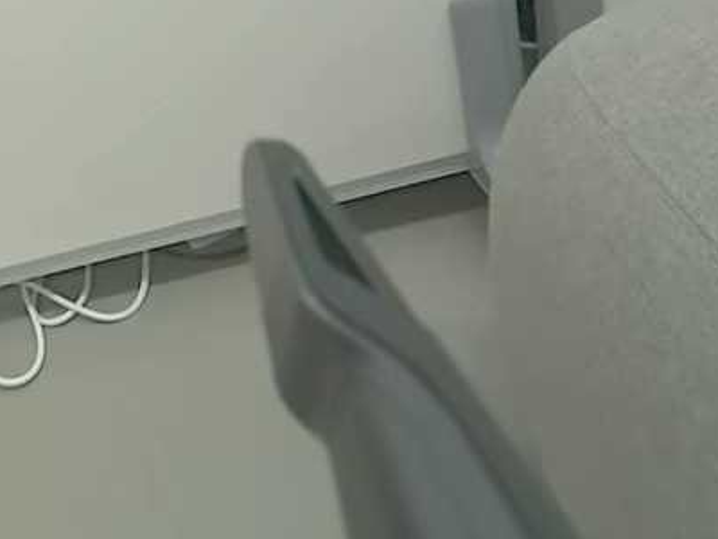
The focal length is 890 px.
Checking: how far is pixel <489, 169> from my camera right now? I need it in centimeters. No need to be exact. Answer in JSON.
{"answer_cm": 85}
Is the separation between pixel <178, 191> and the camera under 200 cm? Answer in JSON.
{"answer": true}
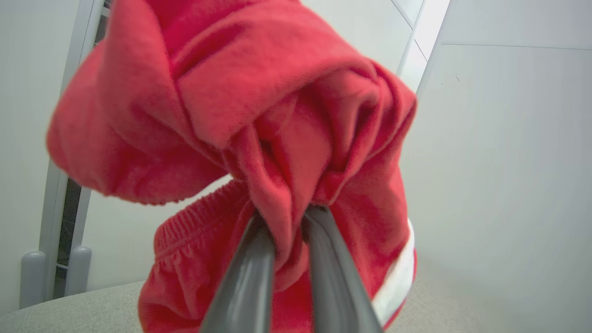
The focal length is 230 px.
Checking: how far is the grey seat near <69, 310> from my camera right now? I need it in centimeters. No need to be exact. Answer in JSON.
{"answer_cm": 26}
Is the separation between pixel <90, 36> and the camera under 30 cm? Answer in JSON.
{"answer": false}
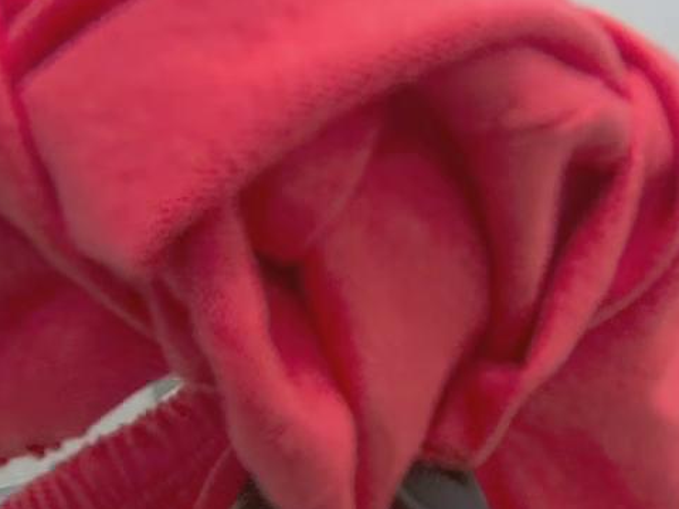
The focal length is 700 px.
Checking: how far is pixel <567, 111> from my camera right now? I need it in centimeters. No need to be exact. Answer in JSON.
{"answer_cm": 7}
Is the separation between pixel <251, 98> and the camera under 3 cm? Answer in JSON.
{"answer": false}
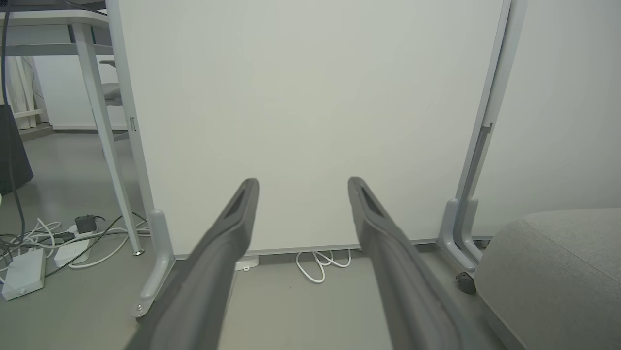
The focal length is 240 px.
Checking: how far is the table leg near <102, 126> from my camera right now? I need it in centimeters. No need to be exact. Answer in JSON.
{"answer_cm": 73}
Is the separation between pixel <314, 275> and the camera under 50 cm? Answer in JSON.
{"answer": false}
